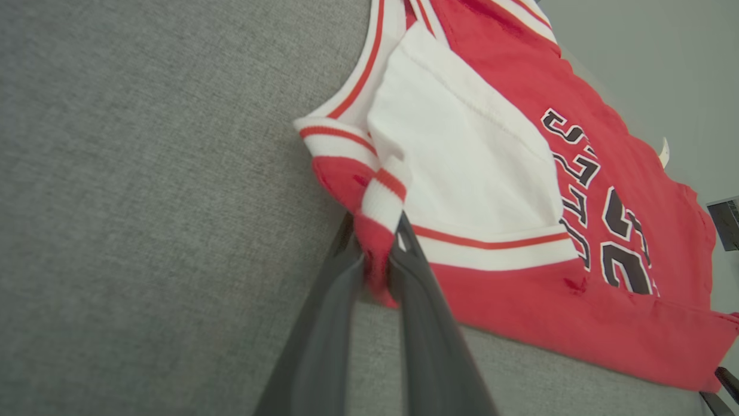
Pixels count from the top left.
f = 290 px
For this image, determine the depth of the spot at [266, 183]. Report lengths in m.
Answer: 0.110 m
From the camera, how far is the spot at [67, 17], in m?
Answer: 0.091 m
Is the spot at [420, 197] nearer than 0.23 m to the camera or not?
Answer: yes
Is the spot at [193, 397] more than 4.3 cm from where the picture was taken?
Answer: yes
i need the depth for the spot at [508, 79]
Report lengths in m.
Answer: 0.206 m
